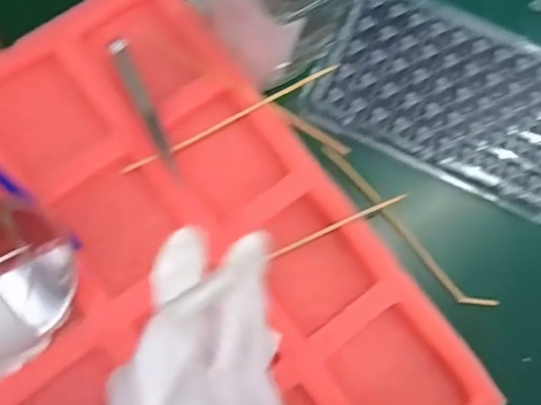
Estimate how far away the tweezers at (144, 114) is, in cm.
32.2
